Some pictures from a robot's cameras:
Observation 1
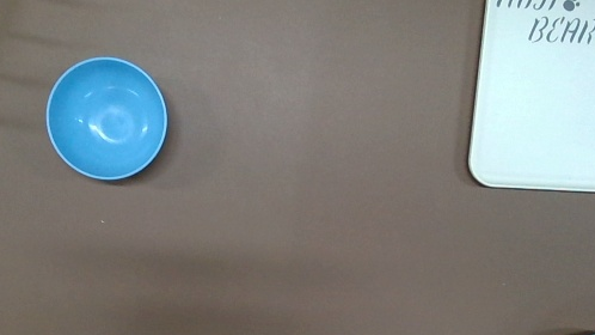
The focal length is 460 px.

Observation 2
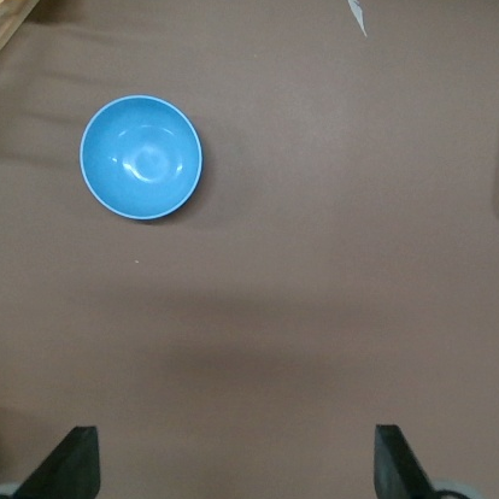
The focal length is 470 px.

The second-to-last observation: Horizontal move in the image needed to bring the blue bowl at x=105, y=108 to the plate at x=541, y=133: right.
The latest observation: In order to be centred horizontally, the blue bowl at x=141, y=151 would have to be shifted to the right.
